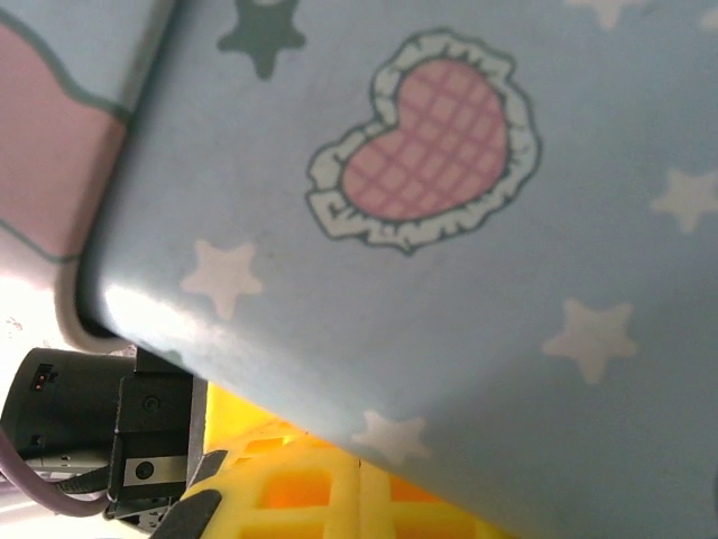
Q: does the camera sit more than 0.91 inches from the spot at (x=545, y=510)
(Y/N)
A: Y
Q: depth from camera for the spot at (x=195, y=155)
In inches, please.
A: about 2.1 inches
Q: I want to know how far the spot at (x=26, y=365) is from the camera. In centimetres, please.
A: about 20.6 centimetres
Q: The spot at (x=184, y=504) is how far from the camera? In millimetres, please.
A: about 61 millimetres
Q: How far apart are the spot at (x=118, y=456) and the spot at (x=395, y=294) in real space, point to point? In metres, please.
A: about 0.147 metres
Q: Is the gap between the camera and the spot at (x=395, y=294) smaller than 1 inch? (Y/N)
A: N
